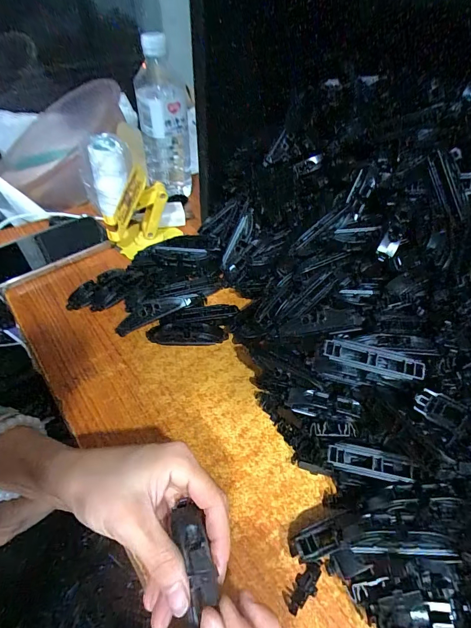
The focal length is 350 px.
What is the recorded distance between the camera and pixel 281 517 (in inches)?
10.35

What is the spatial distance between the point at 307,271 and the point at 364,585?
255 millimetres

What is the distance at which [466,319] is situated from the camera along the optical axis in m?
0.271

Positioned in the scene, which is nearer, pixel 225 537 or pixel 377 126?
pixel 225 537

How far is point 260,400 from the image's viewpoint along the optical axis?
329 mm

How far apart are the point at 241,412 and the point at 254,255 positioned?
0.178m

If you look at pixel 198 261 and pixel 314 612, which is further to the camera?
pixel 198 261

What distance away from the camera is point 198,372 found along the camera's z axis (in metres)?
0.349

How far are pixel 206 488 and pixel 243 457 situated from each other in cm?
8.2

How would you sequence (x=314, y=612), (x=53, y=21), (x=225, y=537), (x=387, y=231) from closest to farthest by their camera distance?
(x=225, y=537) < (x=314, y=612) < (x=387, y=231) < (x=53, y=21)

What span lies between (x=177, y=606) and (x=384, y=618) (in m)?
0.132

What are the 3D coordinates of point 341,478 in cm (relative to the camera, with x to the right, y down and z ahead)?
(8.2, 12.7, 27.1)

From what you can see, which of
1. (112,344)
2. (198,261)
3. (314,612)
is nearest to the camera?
(314,612)

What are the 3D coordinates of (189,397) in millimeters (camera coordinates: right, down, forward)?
(-43, 79, 330)

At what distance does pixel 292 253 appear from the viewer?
1.246 ft

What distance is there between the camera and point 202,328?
14.56 inches

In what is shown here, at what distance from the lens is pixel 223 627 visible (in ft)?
0.553

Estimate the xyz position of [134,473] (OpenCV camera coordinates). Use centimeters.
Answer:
(-6.1, 9.7, 21.3)

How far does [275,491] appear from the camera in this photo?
10.85 inches

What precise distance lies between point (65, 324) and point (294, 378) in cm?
25.9

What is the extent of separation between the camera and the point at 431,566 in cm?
22.1

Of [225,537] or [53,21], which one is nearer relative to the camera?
[225,537]

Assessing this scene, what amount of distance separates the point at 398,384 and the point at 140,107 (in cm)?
47.8
